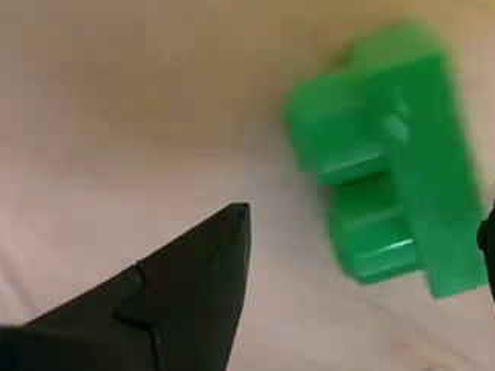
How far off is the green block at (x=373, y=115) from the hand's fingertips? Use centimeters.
2.3 cm.

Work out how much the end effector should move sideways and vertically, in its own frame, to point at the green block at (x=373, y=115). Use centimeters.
0.1 cm to the right / 2.1 cm up.

